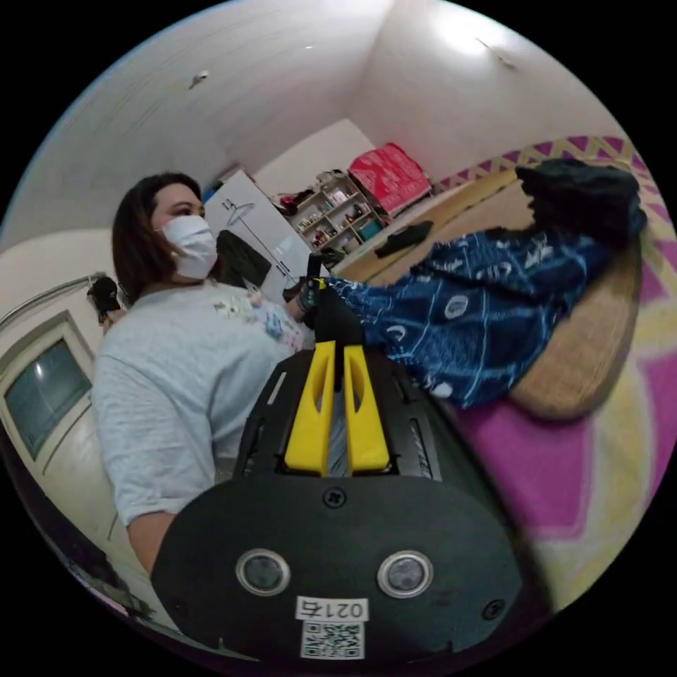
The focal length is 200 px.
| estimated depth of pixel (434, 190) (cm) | 220.7 |
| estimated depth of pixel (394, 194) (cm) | 228.9 |
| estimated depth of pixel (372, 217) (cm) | 271.5 |
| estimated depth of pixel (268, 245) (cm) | 234.1 |
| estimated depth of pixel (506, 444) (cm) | 17.2 |
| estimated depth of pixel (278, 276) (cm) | 252.8 |
